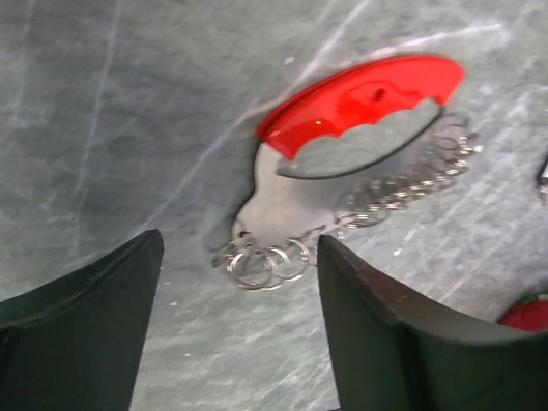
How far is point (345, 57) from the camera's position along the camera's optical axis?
171mm

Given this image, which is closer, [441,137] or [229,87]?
[229,87]

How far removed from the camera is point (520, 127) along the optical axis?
0.28 meters

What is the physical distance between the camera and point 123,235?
163mm

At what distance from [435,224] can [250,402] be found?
0.18 meters

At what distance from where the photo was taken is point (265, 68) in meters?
0.15

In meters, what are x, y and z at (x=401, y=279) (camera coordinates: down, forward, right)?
(0.054, 0.307, 0.094)

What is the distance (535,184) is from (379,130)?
0.674 ft

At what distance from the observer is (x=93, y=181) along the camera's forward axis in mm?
144

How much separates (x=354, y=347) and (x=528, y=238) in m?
0.37

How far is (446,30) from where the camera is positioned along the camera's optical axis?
0.19m

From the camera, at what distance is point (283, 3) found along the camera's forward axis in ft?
0.47

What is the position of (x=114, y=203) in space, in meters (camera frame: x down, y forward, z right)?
(-0.001, 0.153, -0.061)

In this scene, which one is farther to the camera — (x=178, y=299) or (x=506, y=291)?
(x=506, y=291)

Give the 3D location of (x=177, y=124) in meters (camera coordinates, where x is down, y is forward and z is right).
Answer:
(-0.030, 0.148, -0.036)

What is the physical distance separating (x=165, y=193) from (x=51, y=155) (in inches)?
1.77

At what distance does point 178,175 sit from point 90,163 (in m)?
0.03

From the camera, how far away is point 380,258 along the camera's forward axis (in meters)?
0.28

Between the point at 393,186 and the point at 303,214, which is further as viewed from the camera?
the point at 393,186

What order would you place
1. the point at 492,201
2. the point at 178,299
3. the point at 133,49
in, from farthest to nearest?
the point at 492,201
the point at 178,299
the point at 133,49

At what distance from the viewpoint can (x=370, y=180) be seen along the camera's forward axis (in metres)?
0.23

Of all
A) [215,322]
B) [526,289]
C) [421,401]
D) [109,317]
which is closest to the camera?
[421,401]

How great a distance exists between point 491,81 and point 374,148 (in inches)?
3.33
